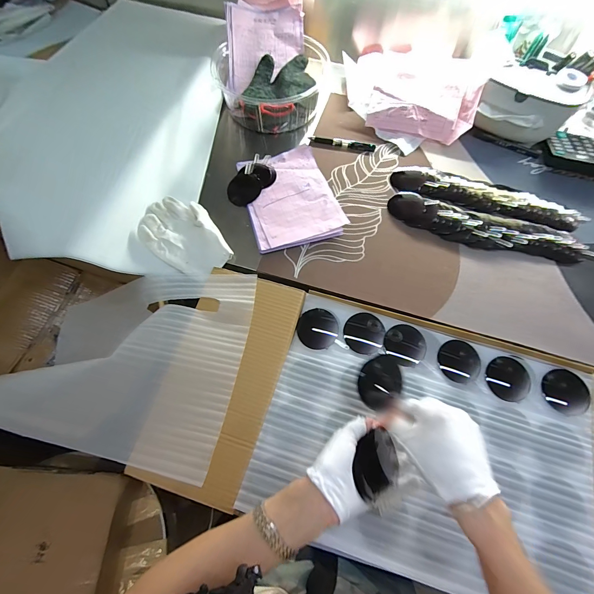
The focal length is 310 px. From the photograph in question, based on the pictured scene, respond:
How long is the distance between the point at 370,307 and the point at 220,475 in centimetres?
32.0

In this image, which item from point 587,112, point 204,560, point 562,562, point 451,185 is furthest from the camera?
point 587,112

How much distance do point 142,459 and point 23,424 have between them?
17.0cm

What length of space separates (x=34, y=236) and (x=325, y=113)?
624 mm

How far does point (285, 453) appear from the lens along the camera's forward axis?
1.394ft

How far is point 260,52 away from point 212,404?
28.78 inches

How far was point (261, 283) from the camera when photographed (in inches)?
19.46

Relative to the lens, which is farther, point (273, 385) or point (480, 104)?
point (480, 104)

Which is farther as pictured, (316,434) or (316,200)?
(316,200)

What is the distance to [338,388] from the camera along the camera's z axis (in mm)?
455

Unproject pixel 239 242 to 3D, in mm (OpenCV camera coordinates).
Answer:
(-99, -95, 537)

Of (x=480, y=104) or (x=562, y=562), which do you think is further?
(x=480, y=104)

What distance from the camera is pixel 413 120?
2.062 ft

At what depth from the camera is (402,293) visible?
20.03 inches

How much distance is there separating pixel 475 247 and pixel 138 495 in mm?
906

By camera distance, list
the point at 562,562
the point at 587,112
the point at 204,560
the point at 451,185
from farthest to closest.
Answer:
1. the point at 587,112
2. the point at 451,185
3. the point at 562,562
4. the point at 204,560

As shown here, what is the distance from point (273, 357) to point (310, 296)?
114mm

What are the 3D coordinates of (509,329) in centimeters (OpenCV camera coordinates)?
(32.4, 5.0, 47.0)

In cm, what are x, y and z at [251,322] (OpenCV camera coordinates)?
(-6.8, 3.8, 46.8)

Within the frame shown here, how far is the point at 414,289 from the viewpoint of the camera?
0.510m

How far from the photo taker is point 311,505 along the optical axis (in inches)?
12.39

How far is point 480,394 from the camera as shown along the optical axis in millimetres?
455

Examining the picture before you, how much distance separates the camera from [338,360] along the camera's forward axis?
1.547ft
